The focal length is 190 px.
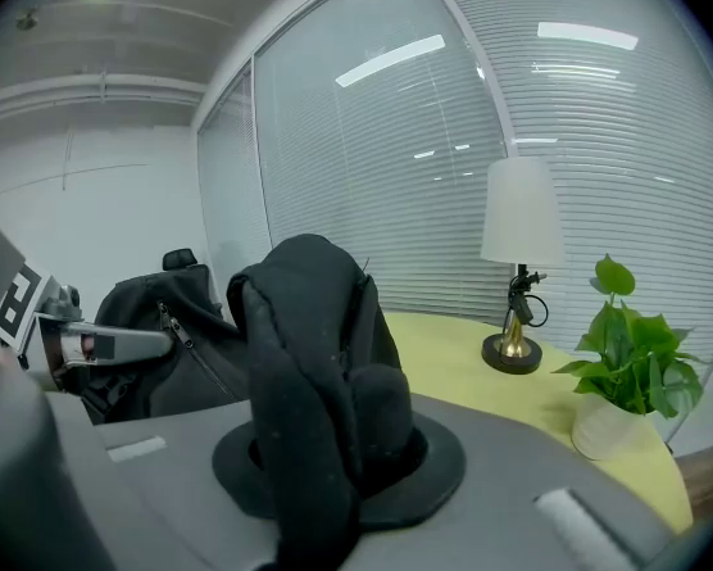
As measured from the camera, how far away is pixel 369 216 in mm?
684

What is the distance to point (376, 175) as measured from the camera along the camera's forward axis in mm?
627

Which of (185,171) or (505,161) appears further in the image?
(185,171)

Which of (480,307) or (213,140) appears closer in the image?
(480,307)

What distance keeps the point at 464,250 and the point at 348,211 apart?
442 millimetres

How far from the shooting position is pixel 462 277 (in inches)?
22.74

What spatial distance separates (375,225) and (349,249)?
5.78 inches

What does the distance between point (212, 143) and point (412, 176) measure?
67.89 inches

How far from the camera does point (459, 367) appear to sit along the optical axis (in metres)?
0.369

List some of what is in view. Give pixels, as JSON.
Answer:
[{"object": "lamp shade", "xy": [522, 211]}]

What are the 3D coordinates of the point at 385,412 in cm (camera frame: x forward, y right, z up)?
(7.2, 1.2, -5.2)

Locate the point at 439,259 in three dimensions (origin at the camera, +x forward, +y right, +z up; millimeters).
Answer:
(602, 268, 82)

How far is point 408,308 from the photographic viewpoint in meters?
0.701

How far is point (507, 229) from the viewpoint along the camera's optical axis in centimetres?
27.2

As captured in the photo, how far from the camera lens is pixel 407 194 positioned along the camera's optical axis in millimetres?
596

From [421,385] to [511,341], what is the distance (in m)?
0.211

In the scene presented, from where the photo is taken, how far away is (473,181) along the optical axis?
48.4cm

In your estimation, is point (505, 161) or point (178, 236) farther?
point (178, 236)
